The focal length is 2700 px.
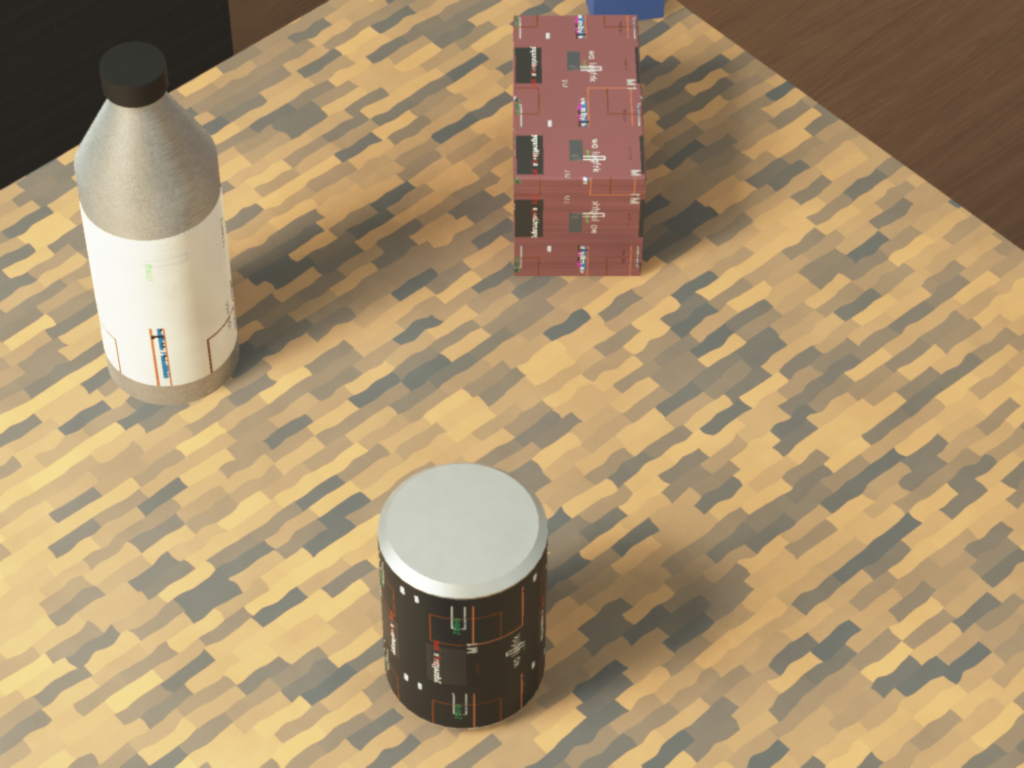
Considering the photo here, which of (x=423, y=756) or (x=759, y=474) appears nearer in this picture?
(x=423, y=756)

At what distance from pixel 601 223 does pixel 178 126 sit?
0.802 ft

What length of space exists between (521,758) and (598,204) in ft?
0.993

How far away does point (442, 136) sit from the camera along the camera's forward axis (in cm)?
147.7

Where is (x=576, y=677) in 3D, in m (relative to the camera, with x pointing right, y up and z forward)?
(0.030, -0.136, 1.248)

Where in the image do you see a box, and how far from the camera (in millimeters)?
(577,146), 1369 millimeters

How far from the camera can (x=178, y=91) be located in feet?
4.918

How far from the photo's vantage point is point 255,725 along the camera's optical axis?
123.0 cm

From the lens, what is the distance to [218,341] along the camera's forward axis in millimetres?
1336

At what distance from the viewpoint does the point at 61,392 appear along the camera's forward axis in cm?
135.8

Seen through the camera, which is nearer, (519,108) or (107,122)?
(107,122)

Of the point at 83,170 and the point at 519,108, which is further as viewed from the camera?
the point at 519,108

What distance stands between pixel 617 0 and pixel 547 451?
0.315 m

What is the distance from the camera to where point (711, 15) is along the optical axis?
8.097ft

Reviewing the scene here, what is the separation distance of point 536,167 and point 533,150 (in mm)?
12

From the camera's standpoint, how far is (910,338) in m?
1.383

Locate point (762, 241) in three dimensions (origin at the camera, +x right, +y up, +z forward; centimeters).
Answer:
(13.2, 7.5, 142.7)

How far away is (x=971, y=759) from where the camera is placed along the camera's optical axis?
4.002 feet
